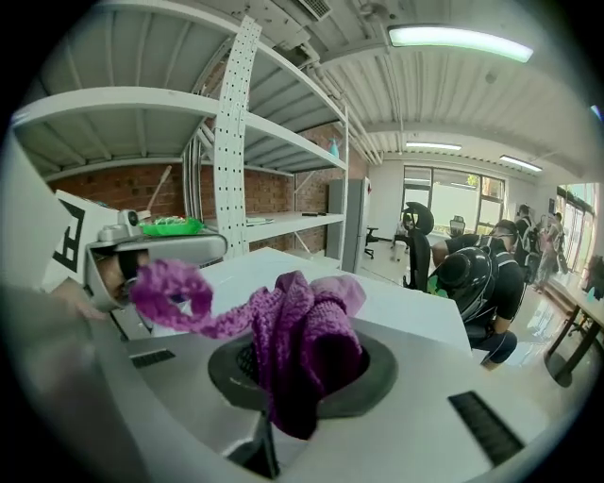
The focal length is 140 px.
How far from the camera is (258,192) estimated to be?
1245mm

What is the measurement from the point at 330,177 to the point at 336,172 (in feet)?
0.826

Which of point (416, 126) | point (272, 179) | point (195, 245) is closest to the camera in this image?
point (195, 245)

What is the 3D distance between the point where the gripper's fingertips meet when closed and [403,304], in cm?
17.4

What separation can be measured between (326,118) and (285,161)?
53.2 centimetres

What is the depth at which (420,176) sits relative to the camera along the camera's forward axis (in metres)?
3.444

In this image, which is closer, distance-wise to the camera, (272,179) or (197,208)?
(197,208)

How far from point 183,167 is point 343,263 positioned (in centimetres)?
231.2

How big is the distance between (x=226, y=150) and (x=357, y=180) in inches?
75.37

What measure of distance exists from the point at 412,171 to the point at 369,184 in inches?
123.91

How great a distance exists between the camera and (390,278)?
2.199m

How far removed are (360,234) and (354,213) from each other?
32.6cm

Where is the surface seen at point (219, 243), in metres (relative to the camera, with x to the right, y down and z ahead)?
(-0.090, 0.003, 0.138)

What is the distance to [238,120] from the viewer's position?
0.365 m

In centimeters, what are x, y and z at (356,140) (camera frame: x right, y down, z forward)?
(111.6, -218.5, 258.7)

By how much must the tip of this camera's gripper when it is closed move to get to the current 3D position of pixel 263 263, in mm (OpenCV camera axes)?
(-84, -3, 205)

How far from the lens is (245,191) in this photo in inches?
44.61

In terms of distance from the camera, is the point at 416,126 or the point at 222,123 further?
the point at 416,126

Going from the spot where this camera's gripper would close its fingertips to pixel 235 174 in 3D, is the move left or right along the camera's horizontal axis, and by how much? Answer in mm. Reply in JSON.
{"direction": "left", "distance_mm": 219}

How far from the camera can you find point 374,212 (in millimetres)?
4308

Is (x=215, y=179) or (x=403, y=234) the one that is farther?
(x=403, y=234)

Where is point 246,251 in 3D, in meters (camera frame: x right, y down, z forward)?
(-0.216, 0.038, 0.510)

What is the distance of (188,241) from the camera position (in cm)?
11.3

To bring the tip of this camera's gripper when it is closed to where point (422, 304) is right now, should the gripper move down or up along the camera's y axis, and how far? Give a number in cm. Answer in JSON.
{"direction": "down", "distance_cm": 4.4}

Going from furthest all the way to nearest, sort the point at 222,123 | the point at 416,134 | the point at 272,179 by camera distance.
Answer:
1. the point at 416,134
2. the point at 272,179
3. the point at 222,123

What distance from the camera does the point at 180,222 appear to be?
1.218 feet

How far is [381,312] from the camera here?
0.540ft
